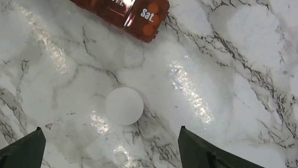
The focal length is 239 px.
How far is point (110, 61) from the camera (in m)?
0.24
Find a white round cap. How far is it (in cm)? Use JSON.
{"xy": [124, 105], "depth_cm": 23.6}
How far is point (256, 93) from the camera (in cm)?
23.2
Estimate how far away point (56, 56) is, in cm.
24.4
